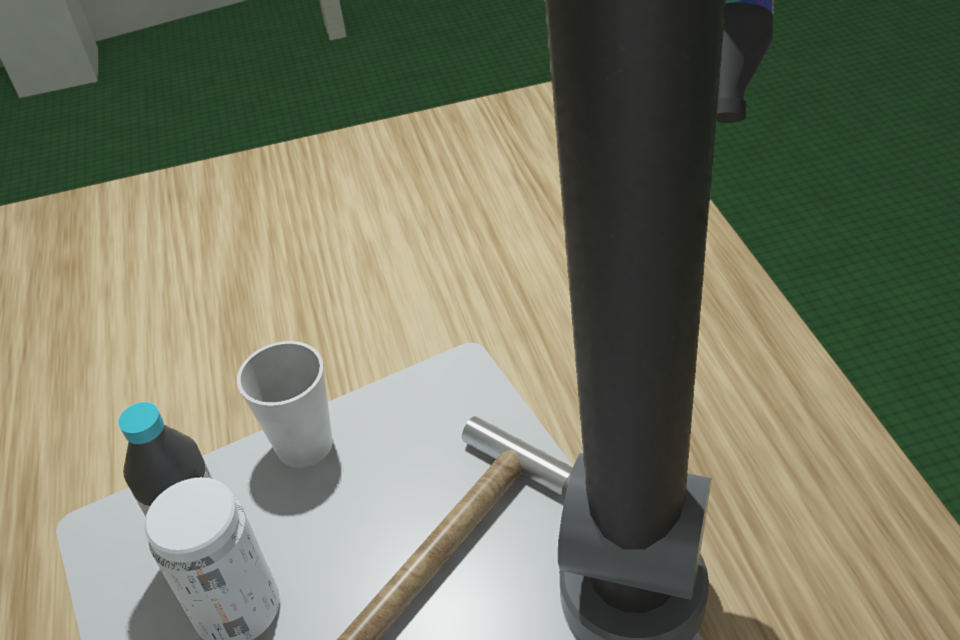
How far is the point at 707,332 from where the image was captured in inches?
38.86

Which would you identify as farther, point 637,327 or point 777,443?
point 777,443

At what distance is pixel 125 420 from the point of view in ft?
2.384

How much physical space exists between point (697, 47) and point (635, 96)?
0.091 ft

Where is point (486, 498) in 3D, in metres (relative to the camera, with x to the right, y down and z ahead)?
(0.006, 0.153, 0.839)

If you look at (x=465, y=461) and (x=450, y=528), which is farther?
(x=465, y=461)

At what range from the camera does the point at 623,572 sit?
0.682m

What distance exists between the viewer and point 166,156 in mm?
2886

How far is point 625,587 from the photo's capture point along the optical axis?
0.714 m

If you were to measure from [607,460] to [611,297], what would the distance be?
0.521 feet

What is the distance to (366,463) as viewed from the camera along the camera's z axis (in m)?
0.905

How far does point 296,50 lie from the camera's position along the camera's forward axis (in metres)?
3.277

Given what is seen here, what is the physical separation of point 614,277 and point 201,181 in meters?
0.920

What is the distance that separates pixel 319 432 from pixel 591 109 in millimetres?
570

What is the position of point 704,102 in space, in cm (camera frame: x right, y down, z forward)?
(8.7, -8.5, 38.2)

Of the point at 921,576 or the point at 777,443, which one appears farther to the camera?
the point at 777,443

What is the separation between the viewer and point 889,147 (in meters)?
2.615
